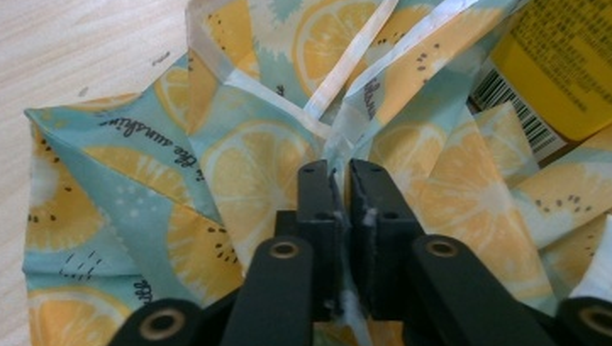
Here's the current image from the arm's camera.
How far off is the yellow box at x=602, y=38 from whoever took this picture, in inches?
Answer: 3.6
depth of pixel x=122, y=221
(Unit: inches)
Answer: 3.8
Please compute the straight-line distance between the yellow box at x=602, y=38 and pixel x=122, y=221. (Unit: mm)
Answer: 131
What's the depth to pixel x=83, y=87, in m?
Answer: 0.150
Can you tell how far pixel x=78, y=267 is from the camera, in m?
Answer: 0.099
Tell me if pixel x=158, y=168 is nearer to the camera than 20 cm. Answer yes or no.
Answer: yes
